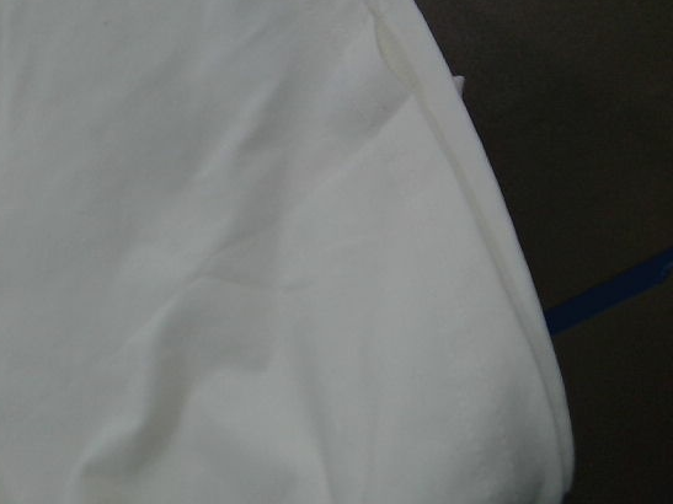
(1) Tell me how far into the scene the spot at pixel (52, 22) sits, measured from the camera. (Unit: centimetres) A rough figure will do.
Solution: Maybe 25 cm.
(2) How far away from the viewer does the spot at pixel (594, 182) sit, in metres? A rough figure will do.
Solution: Somewhere near 0.22 m.
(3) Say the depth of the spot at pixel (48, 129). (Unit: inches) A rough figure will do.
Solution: It's roughly 10 in from the lens.
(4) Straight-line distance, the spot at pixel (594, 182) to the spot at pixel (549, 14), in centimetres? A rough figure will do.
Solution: Approximately 7 cm.
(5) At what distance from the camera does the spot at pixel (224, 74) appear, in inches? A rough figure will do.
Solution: About 9 in.
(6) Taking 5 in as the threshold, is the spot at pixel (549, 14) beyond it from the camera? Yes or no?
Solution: Yes.
